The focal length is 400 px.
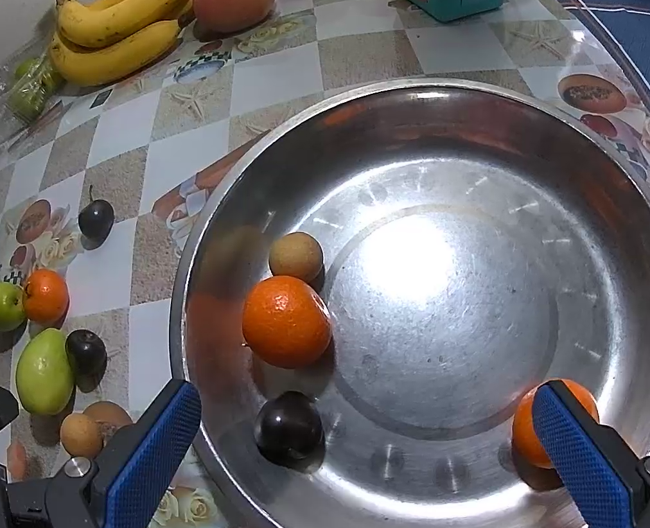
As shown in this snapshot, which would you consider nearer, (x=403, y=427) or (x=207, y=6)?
(x=403, y=427)

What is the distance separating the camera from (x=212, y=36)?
0.31 metres

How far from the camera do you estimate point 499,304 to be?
0.559 feet

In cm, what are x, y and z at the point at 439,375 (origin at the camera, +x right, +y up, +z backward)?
(5.0, -5.0, -16.5)

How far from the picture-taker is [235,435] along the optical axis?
0.509 feet

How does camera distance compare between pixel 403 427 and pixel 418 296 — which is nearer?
pixel 403 427

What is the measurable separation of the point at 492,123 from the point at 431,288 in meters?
0.10

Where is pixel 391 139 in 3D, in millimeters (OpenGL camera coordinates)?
(35, 68, -204)

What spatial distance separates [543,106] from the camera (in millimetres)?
168

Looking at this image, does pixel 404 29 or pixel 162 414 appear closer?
pixel 162 414

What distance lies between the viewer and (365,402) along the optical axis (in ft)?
0.55

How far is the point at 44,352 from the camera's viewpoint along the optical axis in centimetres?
18.5

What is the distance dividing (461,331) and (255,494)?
0.375ft

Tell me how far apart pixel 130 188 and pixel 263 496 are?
0.714 ft

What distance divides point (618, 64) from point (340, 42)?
0.713 feet

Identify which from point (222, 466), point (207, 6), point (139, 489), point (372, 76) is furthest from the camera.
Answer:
point (207, 6)

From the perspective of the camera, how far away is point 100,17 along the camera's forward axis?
0.895 feet

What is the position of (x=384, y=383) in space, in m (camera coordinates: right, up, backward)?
(0.026, -0.054, -0.169)

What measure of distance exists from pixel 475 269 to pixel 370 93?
10.5 cm

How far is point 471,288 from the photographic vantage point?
0.578 feet

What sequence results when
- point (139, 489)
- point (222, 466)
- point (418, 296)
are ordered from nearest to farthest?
point (139, 489)
point (222, 466)
point (418, 296)

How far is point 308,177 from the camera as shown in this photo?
8.10 inches

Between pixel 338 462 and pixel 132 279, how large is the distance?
0.16 metres
